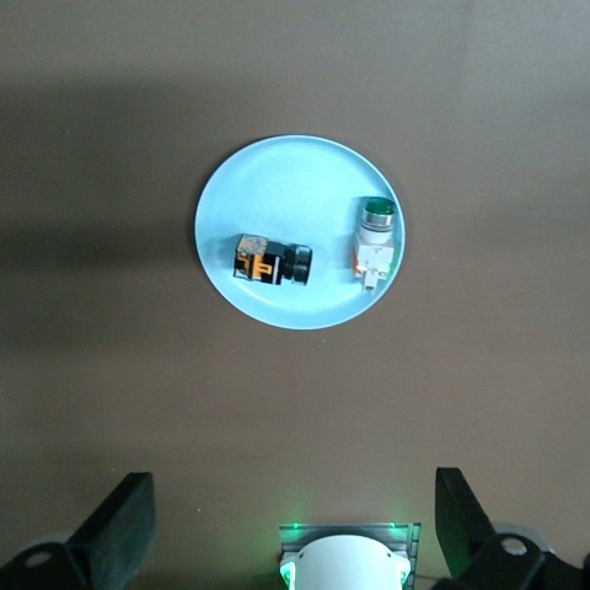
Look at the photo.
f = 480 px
the round light-blue plate located at (288, 160) lateral displacement from the jaws:
2.4 centimetres left.
the green cap located at (380, 207) lateral displacement from the jaws:
5.4 centimetres right.
remaining TCP advance to the green cap located at (380, 207):
24.9 centimetres.
the round light-blue plate located at (288, 160) forward offset from the fingertips along the tool axis:
25.2 centimetres.
vertical TCP jog to the green cap located at (380, 207) in wrist frame:
11.9 centimetres up.
